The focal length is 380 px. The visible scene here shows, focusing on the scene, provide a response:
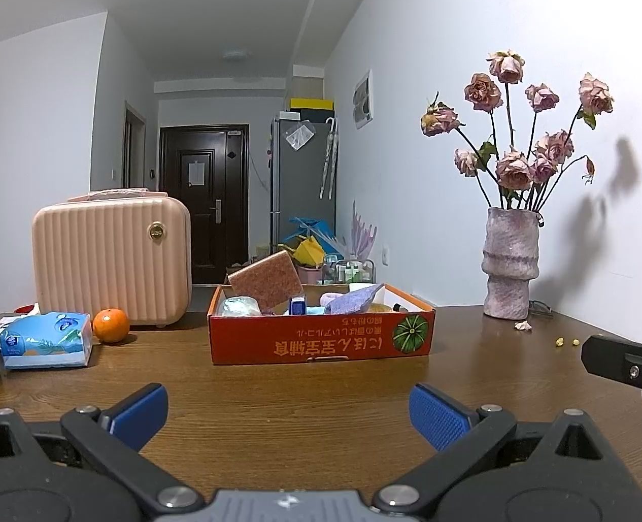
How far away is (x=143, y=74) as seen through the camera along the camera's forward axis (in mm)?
3609

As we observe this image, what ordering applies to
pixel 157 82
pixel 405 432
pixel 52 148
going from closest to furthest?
pixel 405 432 < pixel 52 148 < pixel 157 82

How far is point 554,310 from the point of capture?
2.819ft

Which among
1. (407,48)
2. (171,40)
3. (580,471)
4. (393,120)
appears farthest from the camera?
(171,40)

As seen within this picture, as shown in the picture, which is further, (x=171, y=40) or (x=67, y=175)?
(x=171, y=40)

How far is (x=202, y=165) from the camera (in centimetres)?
466.8

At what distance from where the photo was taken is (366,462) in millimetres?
289

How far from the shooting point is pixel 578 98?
0.716 metres

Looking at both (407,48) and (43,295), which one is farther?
(407,48)

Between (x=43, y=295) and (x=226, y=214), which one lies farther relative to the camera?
(x=226, y=214)

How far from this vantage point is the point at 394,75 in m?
1.895

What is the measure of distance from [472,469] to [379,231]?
2.221 m

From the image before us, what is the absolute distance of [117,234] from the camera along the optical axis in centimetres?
58.8

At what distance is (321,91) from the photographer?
3.739 m

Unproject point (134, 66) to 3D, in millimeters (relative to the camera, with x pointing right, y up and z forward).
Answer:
(-1861, 2063, 3209)

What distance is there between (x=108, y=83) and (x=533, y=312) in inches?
130.91

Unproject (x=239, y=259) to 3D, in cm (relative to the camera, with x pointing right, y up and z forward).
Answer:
(-106.5, 3.0, 493.1)

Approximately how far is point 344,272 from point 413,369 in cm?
173.1

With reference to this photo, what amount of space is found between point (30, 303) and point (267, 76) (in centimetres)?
370.9

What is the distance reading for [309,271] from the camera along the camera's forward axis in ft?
9.565

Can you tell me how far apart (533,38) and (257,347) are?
3.566ft

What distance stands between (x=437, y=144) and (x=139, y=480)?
1.647 metres

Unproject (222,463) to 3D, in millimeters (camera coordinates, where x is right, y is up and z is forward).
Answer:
(-81, -169, 278)
